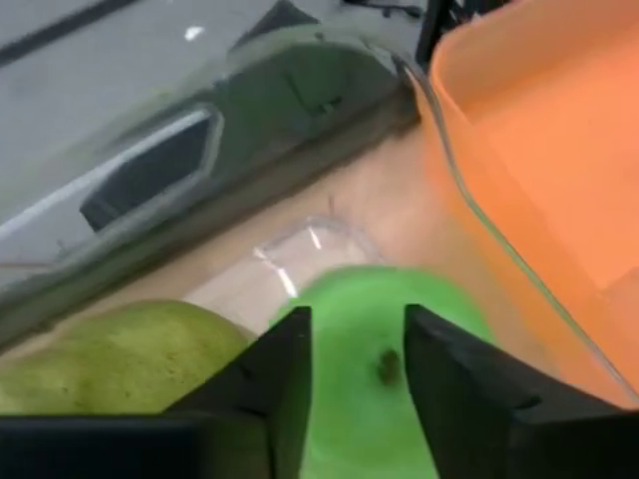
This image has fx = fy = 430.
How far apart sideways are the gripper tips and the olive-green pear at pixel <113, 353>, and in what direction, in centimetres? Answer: left 6.8 centimetres
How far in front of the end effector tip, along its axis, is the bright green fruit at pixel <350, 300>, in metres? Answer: 0.009 metres
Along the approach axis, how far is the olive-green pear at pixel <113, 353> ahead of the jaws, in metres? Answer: 0.008 metres
